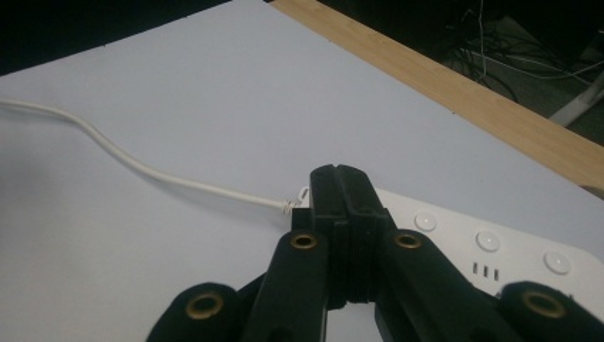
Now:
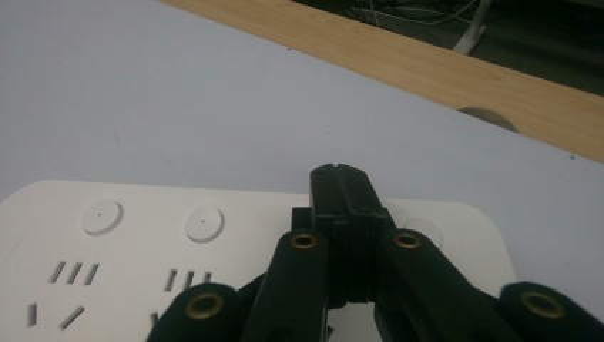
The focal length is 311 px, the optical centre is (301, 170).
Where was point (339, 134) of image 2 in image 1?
[488, 184]
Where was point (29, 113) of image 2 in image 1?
[279, 122]
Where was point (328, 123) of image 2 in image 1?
[480, 174]
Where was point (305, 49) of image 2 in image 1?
[457, 110]
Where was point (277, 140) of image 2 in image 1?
[444, 178]
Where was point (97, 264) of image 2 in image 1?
hidden
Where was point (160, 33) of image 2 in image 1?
[356, 80]
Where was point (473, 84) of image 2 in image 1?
[597, 168]
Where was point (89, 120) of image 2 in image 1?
[317, 135]
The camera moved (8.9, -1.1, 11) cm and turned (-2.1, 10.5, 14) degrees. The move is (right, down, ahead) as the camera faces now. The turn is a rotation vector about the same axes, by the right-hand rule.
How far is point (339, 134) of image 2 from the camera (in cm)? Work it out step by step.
In image 1: (488, 184)
Lens distortion: small
With the camera's turn undone = (488, 184) rotated by (2.1, -10.5, -14) degrees = (415, 137)
Parallax in x = 415 - 339 = 76 px
Pixels from centre = 415 - 301 = 114 px
Depth = (focal length * move right - pixels from centre * move ahead) / parallax = (311 * 8.9 - 114 * 11) / 76 = (2767.9 - 1254) / 76 = 1513.9 / 76 = 19.9 cm
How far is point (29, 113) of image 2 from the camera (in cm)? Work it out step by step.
In image 1: (279, 122)
Lens distortion: small
With the camera's turn undone = (279, 122) rotated by (2.1, -10.5, -14) degrees = (208, 123)
Parallax in x = 208 - 29 = 179 px
Pixels from centre = 208 - 301 = -93 px
Depth = (focal length * move right - pixels from centre * move ahead) / parallax = (311 * 8.9 - (-93) * 11) / 179 = (2767.9 - (-1023)) / 179 = 3790.9 / 179 = 21.2 cm
